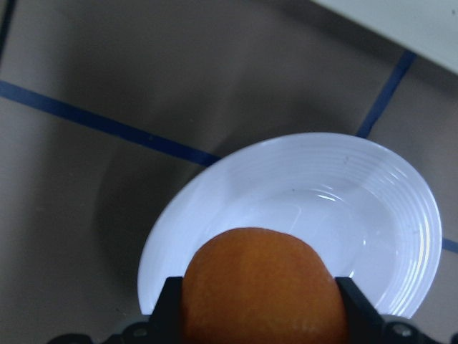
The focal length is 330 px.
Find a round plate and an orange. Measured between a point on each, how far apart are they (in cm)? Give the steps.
Round plate: pixel (338, 191), depth ≈ 23.5 cm
Orange: pixel (258, 286), depth ≈ 13.0 cm
Offset across the image ≈ 7.2 cm
Depth offset = 23.5 − 13.0 = 10.5 cm
Total distance = √(offset across the image² + depth offset²) = √(7.2² + 10.5²) = 12.7 cm
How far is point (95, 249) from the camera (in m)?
0.246
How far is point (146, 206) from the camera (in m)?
0.240
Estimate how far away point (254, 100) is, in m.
0.223
